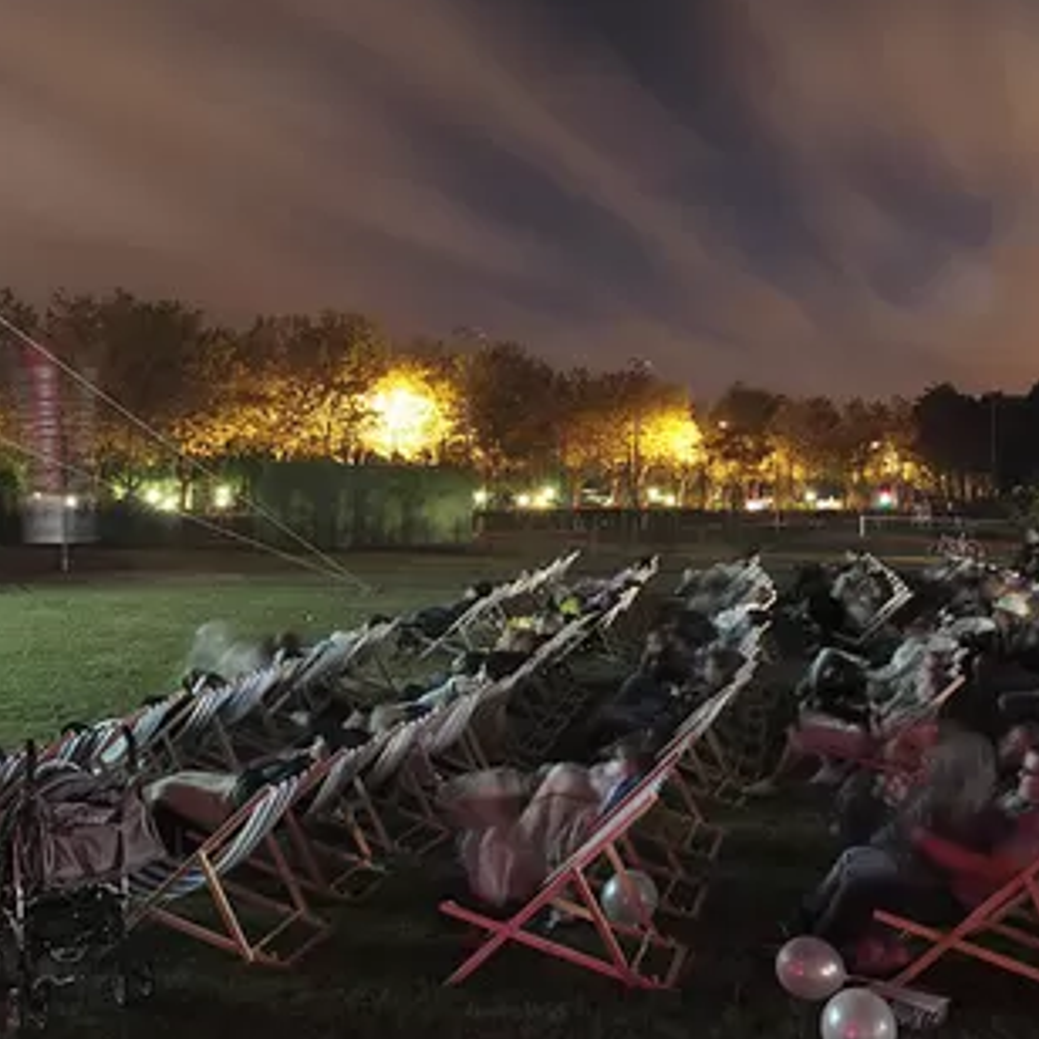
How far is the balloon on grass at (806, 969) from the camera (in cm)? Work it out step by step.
Edge pixels: (774, 968), (846, 968)
Real size ≈ 24.6 cm
Size in pixels = 846 − 774 = 72 px
Focal length ≈ 1220 px
Distance = focal length × real size ÷ size in pixels = 1220 × 24.6 ÷ 72 = 416.8 cm
